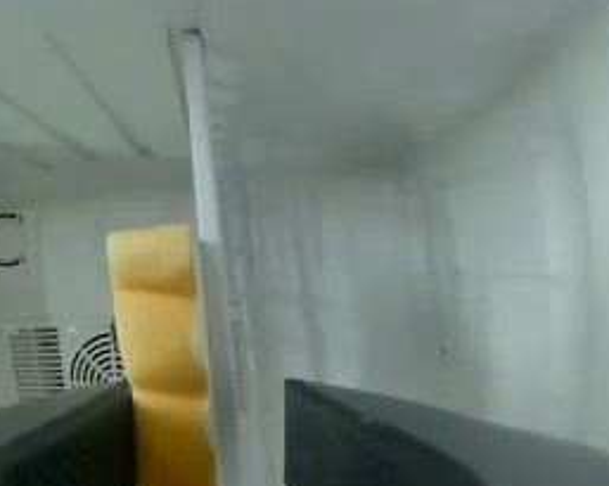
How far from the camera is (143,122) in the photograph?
0.17m

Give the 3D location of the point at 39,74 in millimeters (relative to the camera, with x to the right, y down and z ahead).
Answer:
(-100, -66, 104)

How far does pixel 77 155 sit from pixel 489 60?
0.791 ft

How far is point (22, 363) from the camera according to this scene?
9.12 inches

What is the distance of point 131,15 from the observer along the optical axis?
9.1cm

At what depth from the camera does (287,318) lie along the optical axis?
288 millimetres

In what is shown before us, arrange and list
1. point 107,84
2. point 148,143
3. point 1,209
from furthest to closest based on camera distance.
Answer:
point 1,209
point 148,143
point 107,84

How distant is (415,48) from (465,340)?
21.1cm

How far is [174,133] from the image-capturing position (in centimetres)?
19.7

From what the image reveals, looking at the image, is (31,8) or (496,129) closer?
(31,8)

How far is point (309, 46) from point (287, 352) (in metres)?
0.23

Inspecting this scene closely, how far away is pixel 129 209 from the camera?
10.20 inches

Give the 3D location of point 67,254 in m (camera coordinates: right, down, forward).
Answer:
(-0.186, 0.012, 0.244)

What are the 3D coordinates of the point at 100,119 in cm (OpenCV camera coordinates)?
(-10.3, -6.4, 15.7)

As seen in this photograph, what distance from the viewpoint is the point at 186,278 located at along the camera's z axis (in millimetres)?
83

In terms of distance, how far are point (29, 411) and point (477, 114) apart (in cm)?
25.3

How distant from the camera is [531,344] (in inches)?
8.08

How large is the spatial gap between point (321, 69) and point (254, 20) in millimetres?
46

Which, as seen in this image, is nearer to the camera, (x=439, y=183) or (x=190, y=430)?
(x=190, y=430)

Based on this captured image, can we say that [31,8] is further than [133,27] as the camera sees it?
No

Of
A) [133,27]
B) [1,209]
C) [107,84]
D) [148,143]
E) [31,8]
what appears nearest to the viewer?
[31,8]

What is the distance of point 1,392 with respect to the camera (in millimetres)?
225

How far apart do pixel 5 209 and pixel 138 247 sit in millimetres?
250
